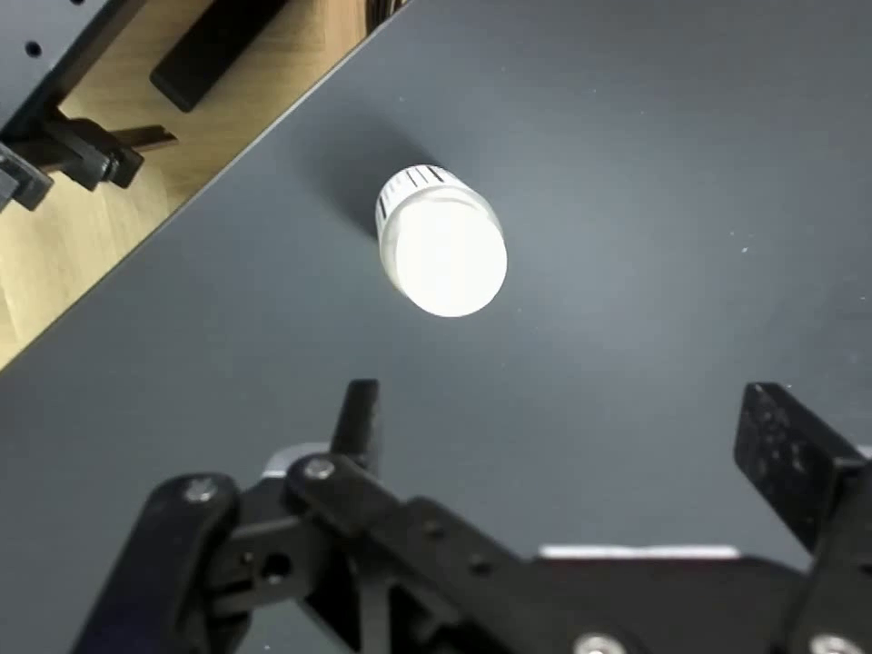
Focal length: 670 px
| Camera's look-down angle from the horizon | 70° |
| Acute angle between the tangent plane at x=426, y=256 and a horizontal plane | 14° |
